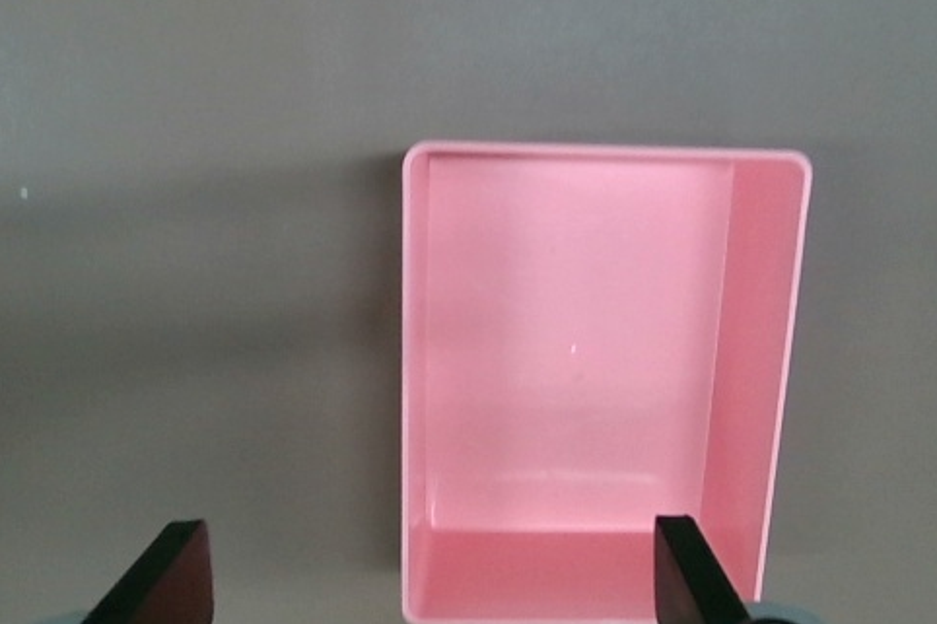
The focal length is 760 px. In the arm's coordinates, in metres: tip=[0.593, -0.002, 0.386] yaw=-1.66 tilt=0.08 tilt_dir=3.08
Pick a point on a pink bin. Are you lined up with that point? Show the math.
Pink bin: pixel (593, 378)
Going straight down, the gripper lands at: (460, 233)
Error right in the picture ≈ 0.099 m
Error up in the picture ≈ -0.114 m
Picture right, in the arm's axes = (cos(yaw), sin(yaw)) = (cos(-1.66), sin(-1.66)) = (-0.089, -0.996)
Picture up, in the arm's axes = (-sin(yaw), cos(yaw)) = (0.996, -0.089)
Move = error right × picture right + error up × picture up = 0.099 × (-0.089, -0.996) + (-0.114) × (0.996, -0.089) = (-0.122, -0.088) m
New position = tip + move = (0.593, -0.002) + (-0.122, -0.088) = (0.471, -0.090) m
Length of the move = √((-0.122)² + (-0.088)²) = 0.150 m
Lined up (within 0.02 m)? 0.150 ≥ 0.02, so no
